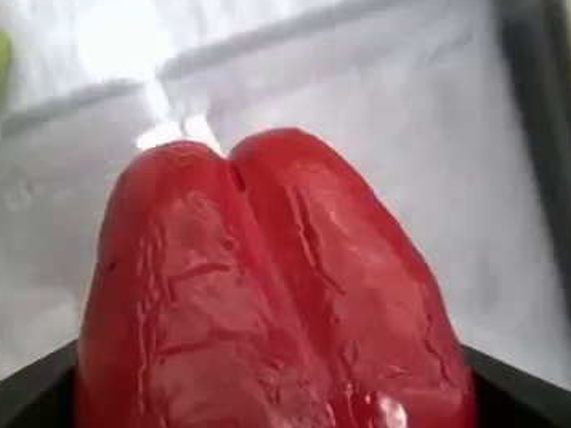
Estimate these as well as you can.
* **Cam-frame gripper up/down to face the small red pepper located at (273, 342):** up
